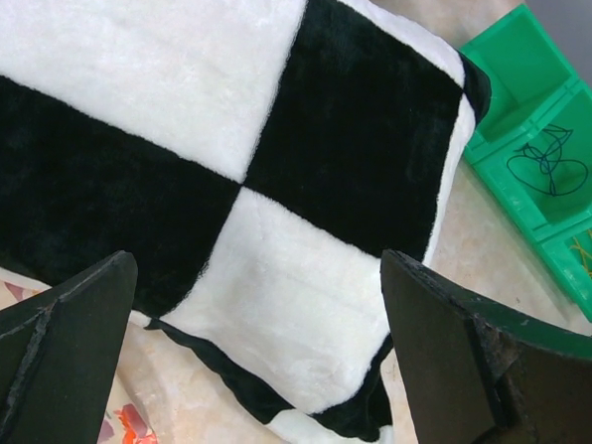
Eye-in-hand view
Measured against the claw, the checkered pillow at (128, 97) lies left.
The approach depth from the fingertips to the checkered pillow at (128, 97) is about 11.0 cm.
